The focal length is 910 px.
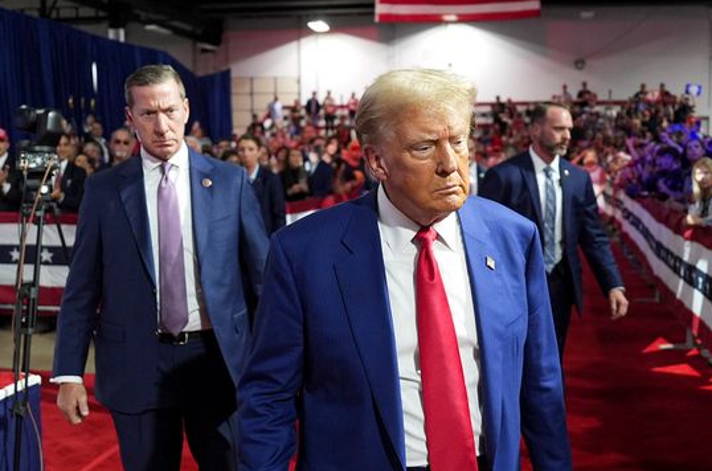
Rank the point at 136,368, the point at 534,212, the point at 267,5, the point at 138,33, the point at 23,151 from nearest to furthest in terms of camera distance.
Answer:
the point at 136,368, the point at 23,151, the point at 534,212, the point at 267,5, the point at 138,33

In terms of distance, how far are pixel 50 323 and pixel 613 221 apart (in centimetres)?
1171

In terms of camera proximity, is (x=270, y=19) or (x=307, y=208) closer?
(x=307, y=208)

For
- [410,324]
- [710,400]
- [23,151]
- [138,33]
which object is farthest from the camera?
[138,33]

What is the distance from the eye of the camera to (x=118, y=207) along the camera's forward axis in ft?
9.61

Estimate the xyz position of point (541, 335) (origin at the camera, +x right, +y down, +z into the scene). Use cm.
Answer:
(40, 22, 193)

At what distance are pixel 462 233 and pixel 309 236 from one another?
12.2 inches

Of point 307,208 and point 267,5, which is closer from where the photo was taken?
point 307,208

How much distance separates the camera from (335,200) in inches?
315

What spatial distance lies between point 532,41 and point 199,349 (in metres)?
23.2

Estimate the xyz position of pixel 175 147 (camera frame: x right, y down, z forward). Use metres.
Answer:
(-0.57, -0.28, 2.95)

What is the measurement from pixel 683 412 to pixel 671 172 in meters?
4.78

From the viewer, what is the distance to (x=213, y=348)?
2.95 m

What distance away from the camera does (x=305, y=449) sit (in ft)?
5.99

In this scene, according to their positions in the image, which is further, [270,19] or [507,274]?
[270,19]

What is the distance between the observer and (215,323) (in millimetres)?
2890

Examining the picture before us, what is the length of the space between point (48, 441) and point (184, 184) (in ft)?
9.81

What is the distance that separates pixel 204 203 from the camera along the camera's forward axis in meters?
2.95

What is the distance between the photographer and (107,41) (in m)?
21.0

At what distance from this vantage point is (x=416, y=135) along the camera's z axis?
1.70 m

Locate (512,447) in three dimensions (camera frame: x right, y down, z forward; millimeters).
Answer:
(321, 434, 1826)

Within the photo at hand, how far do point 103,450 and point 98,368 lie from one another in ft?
7.79

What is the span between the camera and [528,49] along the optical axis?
2484cm
